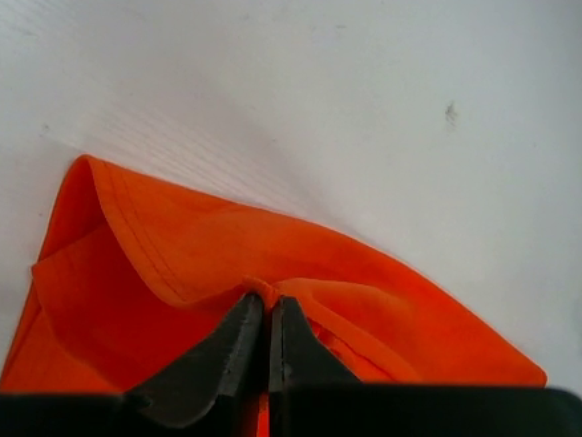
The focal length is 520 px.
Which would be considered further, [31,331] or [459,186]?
[459,186]

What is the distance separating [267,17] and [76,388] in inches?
8.90

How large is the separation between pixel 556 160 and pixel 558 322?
0.742 feet

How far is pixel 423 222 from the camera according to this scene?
425 millimetres

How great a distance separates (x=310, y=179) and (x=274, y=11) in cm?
10.4

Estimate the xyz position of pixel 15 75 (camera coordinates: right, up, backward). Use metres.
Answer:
(-0.119, 0.062, -0.225)

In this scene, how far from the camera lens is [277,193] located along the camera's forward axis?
0.328 m

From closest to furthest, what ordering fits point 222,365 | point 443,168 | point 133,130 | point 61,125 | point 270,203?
point 222,365 < point 61,125 < point 133,130 < point 270,203 < point 443,168

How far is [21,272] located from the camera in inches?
9.65

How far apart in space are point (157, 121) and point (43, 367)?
13.7 cm

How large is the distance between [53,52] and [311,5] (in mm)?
150

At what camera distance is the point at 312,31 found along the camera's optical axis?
31.5 cm

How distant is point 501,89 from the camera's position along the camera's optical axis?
1.464ft

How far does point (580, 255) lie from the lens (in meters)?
0.630

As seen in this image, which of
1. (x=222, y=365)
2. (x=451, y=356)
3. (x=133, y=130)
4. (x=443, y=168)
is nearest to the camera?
(x=222, y=365)

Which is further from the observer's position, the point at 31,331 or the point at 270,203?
the point at 270,203

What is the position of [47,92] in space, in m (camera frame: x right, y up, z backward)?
(-0.110, 0.057, -0.235)

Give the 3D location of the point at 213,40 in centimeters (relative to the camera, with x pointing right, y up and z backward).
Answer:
(-4.1, 9.4, -27.8)

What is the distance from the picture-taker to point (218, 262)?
283 millimetres

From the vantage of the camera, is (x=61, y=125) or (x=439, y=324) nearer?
(x=61, y=125)

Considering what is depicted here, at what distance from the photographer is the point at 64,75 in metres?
0.237

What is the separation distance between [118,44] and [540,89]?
390 millimetres

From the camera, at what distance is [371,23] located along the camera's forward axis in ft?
1.121
